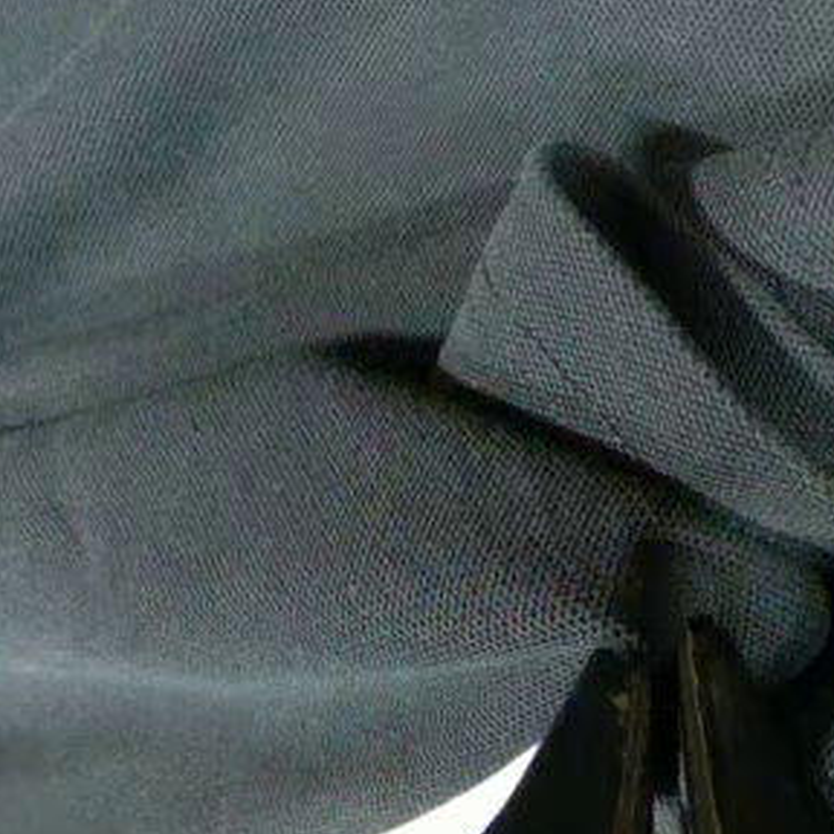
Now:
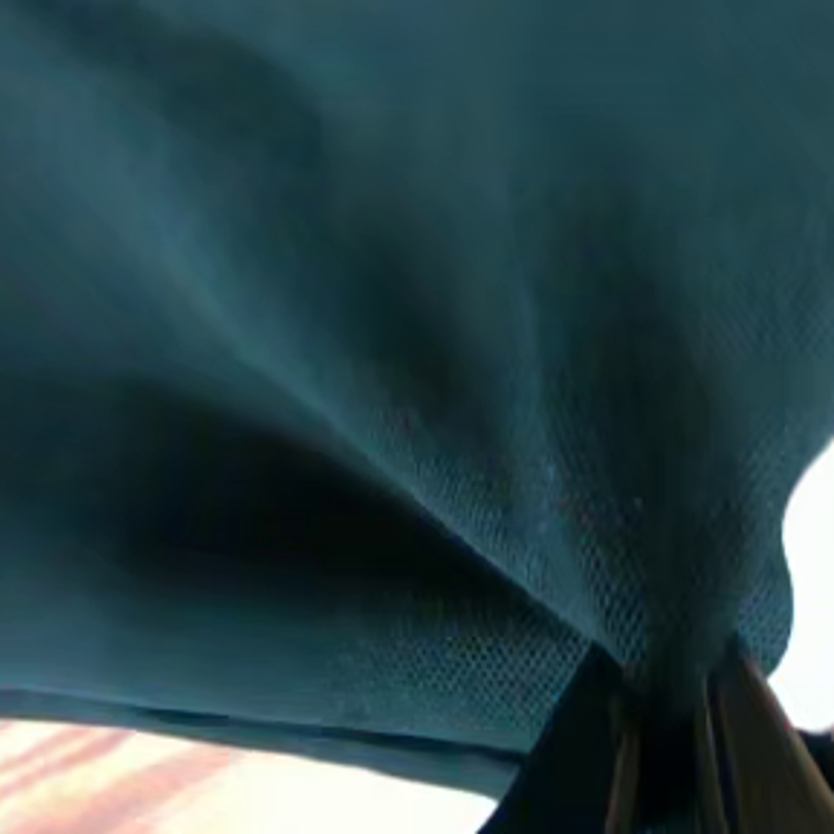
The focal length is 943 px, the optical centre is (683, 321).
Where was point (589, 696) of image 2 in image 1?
on the gripper
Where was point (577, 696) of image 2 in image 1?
on the gripper
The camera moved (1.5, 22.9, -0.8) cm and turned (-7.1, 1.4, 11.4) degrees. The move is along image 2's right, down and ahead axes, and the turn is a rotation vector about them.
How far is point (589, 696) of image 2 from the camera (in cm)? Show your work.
Same point in image 1: it moves with the camera, so can't triangulate
Depth by eye ≈ 7.4 cm
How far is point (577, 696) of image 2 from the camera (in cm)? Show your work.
Same point in image 1: it moves with the camera, so can't triangulate
Depth by eye ≈ 7.4 cm
